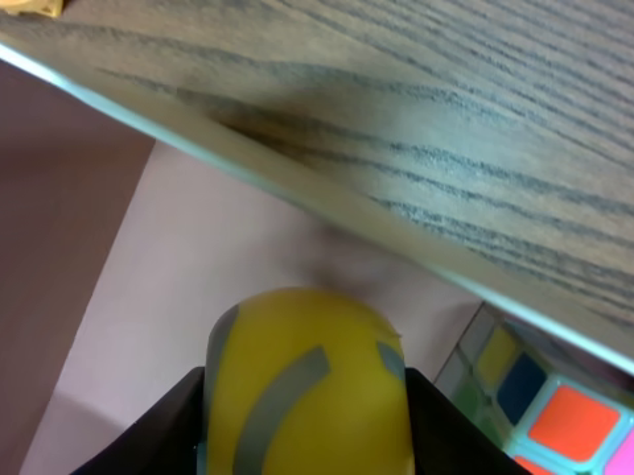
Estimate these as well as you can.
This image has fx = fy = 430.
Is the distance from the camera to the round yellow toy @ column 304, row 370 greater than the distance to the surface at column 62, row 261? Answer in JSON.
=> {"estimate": false}
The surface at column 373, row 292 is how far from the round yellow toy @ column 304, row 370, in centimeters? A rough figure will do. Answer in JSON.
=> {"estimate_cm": 8}
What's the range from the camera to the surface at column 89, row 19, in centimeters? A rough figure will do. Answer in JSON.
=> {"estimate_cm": 15}
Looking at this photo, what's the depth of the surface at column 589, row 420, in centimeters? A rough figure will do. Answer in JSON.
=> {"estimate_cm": 10}
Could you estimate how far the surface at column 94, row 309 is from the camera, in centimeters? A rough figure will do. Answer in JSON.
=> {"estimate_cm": 17}
